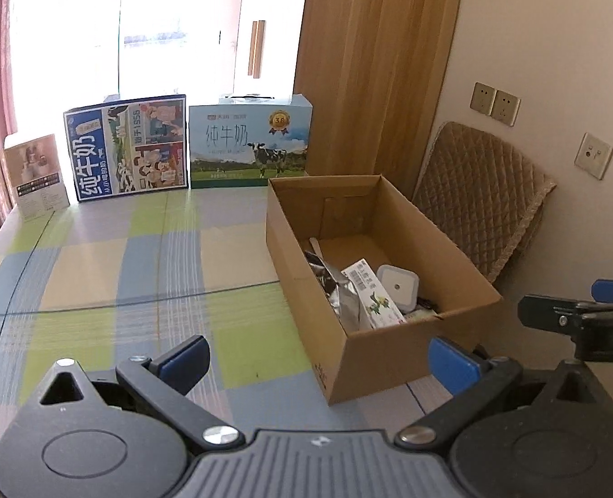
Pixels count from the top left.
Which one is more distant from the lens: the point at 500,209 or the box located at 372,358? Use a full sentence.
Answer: Out of the point at 500,209 and the box located at 372,358, the one further from the camera is the point at 500,209.
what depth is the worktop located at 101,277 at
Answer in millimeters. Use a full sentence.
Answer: Along the camera's viewing axis, the worktop located at 101,277 is 476 mm out.
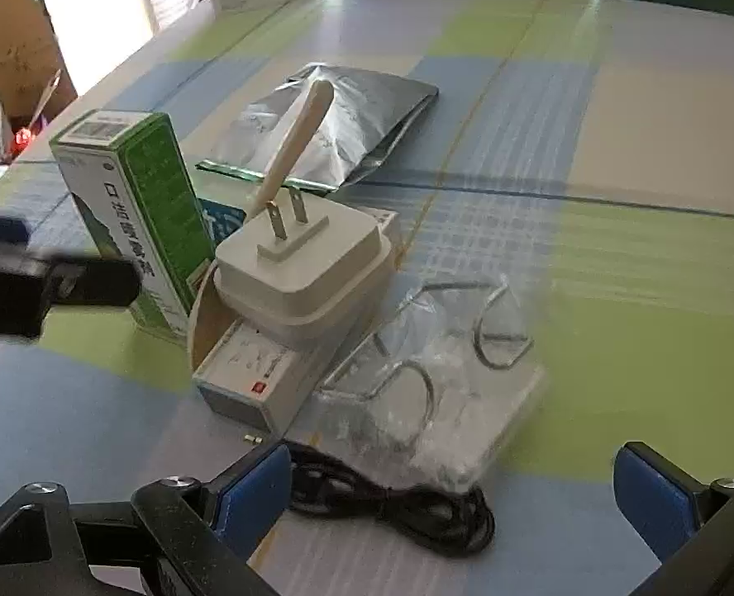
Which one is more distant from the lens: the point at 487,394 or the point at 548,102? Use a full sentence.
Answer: Out of the point at 487,394 and the point at 548,102, the one further from the camera is the point at 548,102.
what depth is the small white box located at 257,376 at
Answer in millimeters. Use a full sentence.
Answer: Along the camera's viewing axis, the small white box located at 257,376 is 236 mm out.
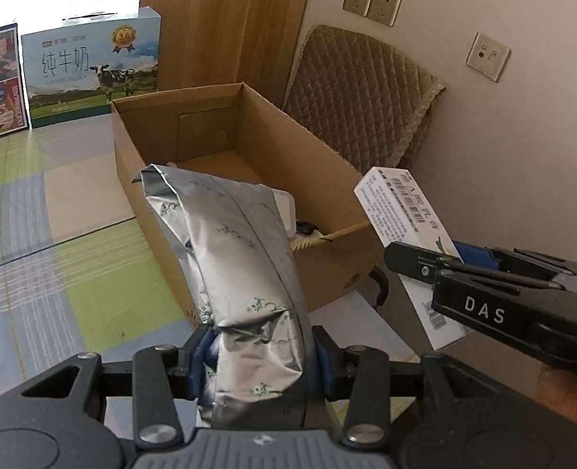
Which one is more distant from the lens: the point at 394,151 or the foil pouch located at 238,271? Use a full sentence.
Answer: Out of the point at 394,151 and the foil pouch located at 238,271, the one further from the camera is the point at 394,151.
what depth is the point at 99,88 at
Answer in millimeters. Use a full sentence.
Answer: Along the camera's viewing axis, the point at 99,88 is 559 mm out.
